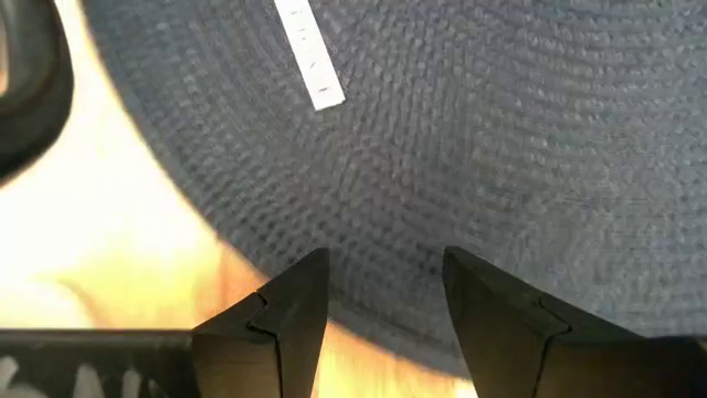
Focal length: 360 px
sensor-to-spot at pixel (486, 370) distance: 3.1 in
the spot at pixel (541, 121) camera range: 4.7 in
the spot at pixel (421, 17) z-depth: 4.8 in
